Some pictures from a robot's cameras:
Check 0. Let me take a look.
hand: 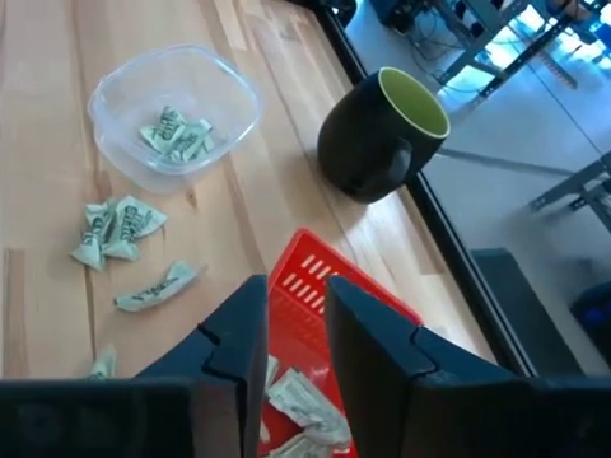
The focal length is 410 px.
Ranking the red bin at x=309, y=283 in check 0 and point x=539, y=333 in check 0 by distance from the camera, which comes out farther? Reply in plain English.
As for the red bin at x=309, y=283 in check 0 and point x=539, y=333 in check 0, the farther away is point x=539, y=333 in check 0.
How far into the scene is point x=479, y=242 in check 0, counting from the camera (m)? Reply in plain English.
Measured from the camera, point x=479, y=242 in check 0 is 2.27 meters away.
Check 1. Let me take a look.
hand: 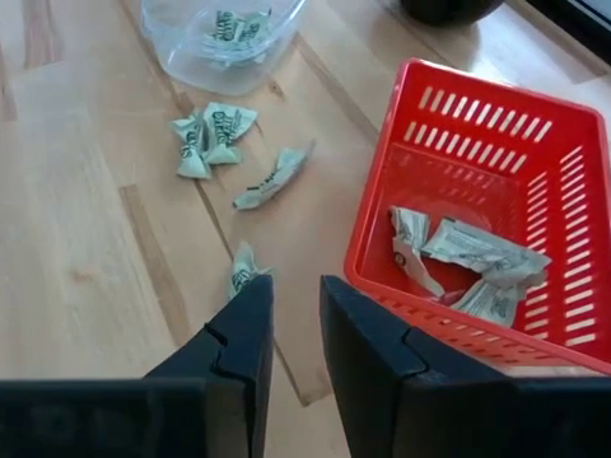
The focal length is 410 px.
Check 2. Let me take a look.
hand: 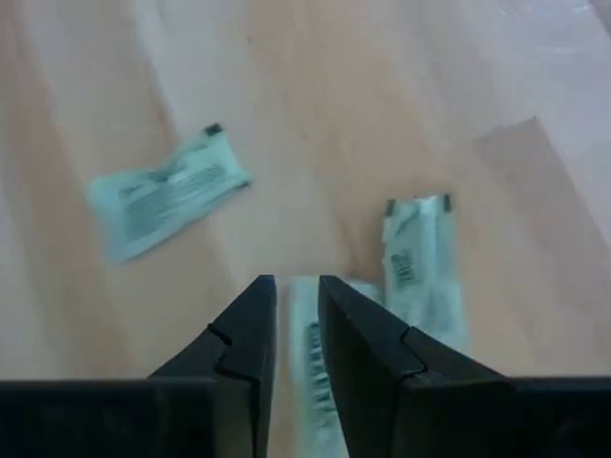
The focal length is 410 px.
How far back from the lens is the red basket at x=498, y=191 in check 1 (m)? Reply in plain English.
The red basket at x=498, y=191 in check 1 appears at a camera distance of 0.28 meters.
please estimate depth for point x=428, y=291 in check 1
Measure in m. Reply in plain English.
The z-distance from the camera to point x=428, y=291 in check 1 is 0.23 meters.
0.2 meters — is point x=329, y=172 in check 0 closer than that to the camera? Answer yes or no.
no
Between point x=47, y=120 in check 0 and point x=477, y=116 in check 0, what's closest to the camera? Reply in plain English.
Between point x=47, y=120 in check 0 and point x=477, y=116 in check 0, the one closer to the camera is point x=47, y=120 in check 0.
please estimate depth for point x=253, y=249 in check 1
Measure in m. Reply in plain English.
Along the camera's viewing axis, point x=253, y=249 in check 1 is 0.23 meters out.
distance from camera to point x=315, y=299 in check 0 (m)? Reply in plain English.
The camera depth at point x=315, y=299 in check 0 is 0.31 meters.
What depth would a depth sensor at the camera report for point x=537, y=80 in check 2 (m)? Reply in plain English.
The camera depth at point x=537, y=80 in check 2 is 0.17 meters.
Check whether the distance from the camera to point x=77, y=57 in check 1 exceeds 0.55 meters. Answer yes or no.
no
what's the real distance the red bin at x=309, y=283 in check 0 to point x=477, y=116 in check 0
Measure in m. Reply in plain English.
Straight-line distance, the red bin at x=309, y=283 in check 0 to point x=477, y=116 in check 0: 3.32 meters.
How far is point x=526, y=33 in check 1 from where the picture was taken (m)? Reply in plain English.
In camera coordinates, point x=526, y=33 in check 1 has a depth of 0.38 meters.
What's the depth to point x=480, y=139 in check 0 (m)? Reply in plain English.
Seen from the camera, point x=480, y=139 in check 0 lies at a depth of 3.02 meters.
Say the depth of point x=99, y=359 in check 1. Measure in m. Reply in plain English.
The range from the camera to point x=99, y=359 in check 1 is 0.19 meters.
